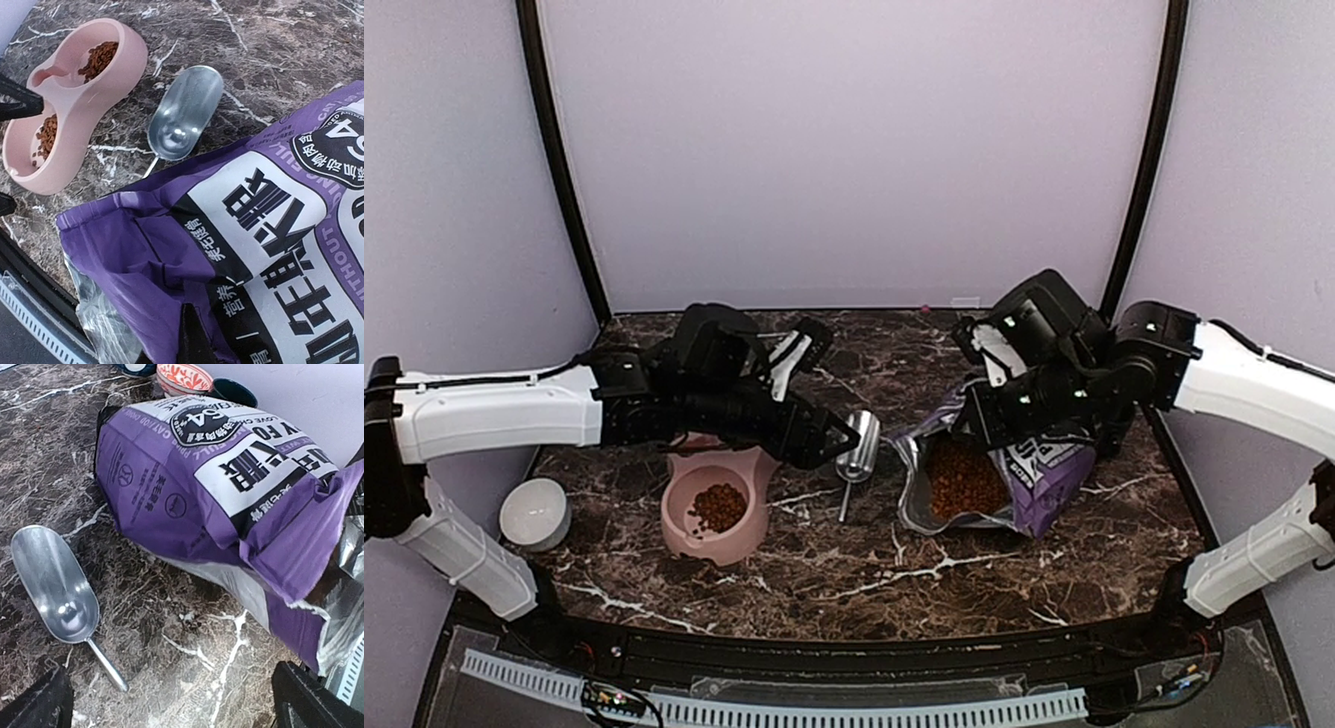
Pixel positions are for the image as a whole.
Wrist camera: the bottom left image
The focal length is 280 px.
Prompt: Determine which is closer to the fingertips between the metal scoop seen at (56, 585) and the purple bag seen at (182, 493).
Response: the purple bag

